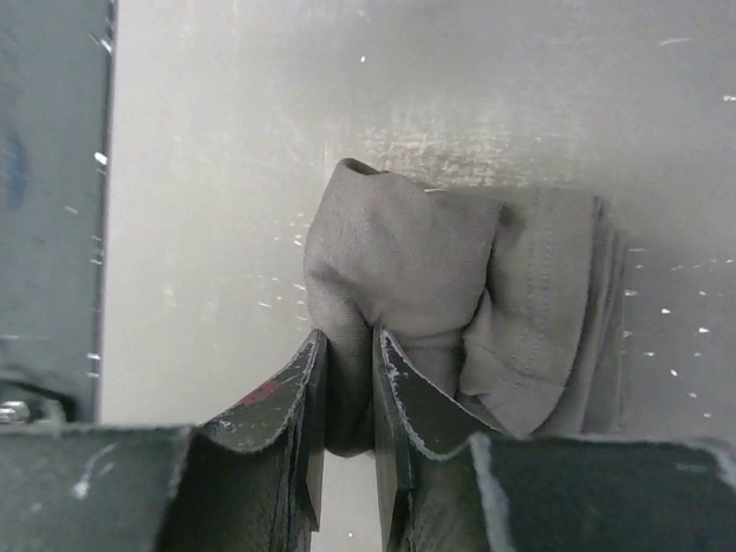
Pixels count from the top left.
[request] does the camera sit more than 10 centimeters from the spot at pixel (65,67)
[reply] yes
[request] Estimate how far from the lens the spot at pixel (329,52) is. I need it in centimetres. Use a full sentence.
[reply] The spot at pixel (329,52) has a depth from the camera of 18.2 centimeters.
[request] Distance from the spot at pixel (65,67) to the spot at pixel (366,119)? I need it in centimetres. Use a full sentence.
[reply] distance from the spot at pixel (366,119) to the spot at pixel (65,67) is roughly 16.6 centimeters
